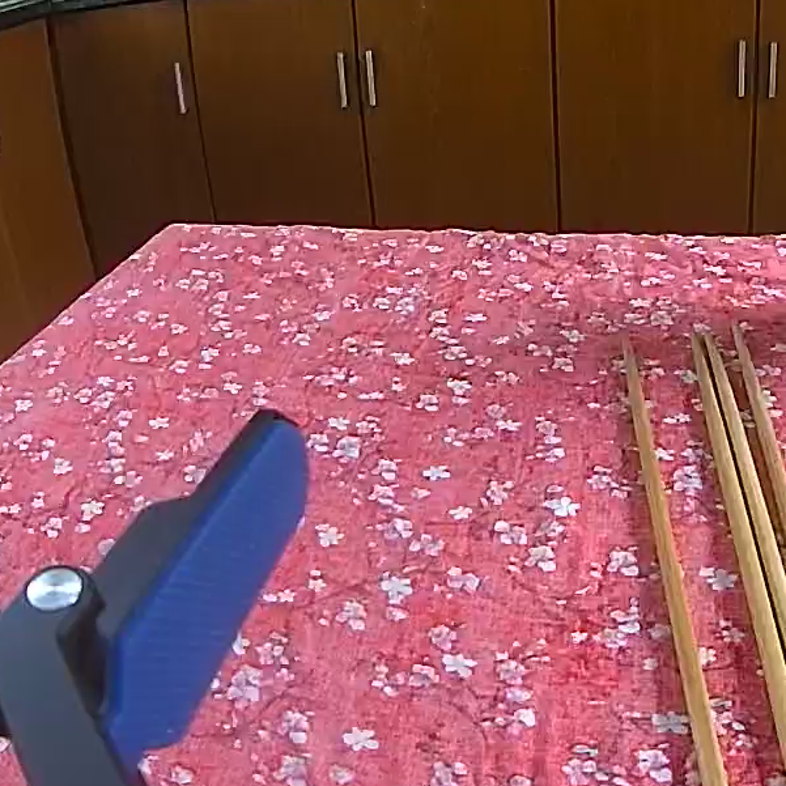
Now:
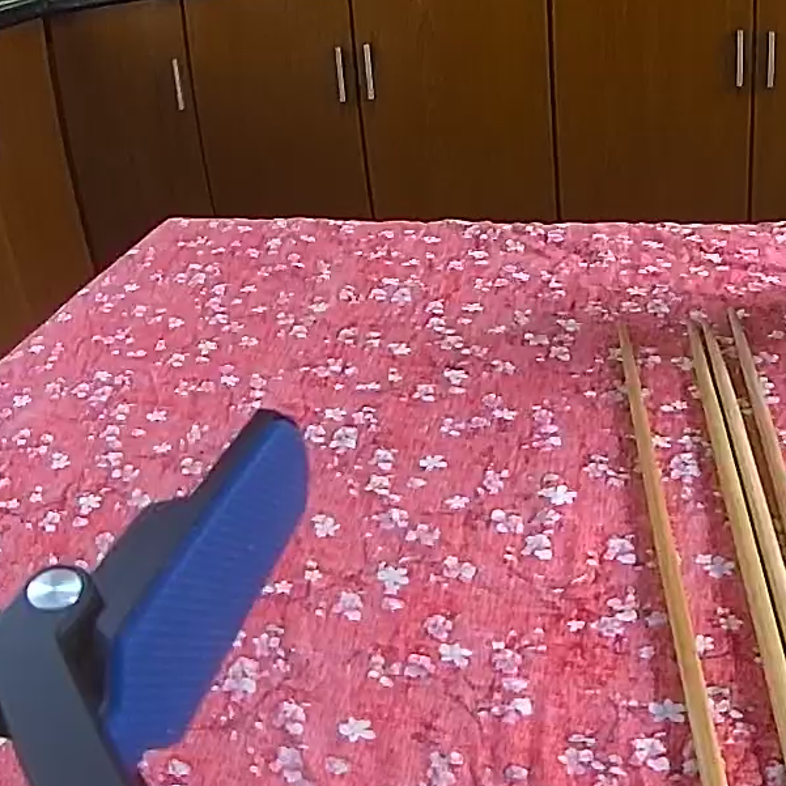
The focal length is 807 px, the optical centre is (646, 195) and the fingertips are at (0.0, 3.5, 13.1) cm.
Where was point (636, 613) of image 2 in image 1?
[639, 625]
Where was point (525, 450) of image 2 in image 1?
[529, 461]
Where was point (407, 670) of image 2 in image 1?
[411, 679]
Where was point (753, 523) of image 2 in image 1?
[756, 536]
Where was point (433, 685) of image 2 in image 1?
[438, 695]
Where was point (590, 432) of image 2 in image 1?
[594, 443]
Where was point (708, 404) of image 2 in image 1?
[710, 417]
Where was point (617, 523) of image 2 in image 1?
[621, 535]
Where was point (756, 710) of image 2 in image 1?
[758, 722]
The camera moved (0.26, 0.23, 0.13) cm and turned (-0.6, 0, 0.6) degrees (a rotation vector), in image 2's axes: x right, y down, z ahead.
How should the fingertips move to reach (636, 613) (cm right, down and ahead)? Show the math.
In image 1: (639, 625)
Lens distortion: too large to triangulate
Depth by eye ≈ 23.8 cm
Right of the camera ≈ -0.3 cm
Down from the camera ≈ 13.7 cm
Offset = (right, down, depth) − fingertips = (-0.3, 13.7, 23.8) − (0.0, 3.5, 13.1) = (-0.3, 10.2, 10.7) cm
Between the fingers? no
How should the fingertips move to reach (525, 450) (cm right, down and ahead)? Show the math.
In image 1: (529, 461)
Lens distortion: small
With the camera's turn undone = (529, 461) rotated by (0.6, 0, -0.6) degrees = (532, 453)
Disparity in x = 532 − 525 = 7 px, too small to triangulate
Depth by eye ≈ 31.9 cm
Right of the camera ≈ -5.0 cm
Down from the camera ≈ 10.5 cm
Offset = (right, down, depth) − fingertips = (-5.0, 10.5, 31.9) − (0.0, 3.5, 13.1) = (-5.0, 7.0, 18.8) cm
Between the fingers? no
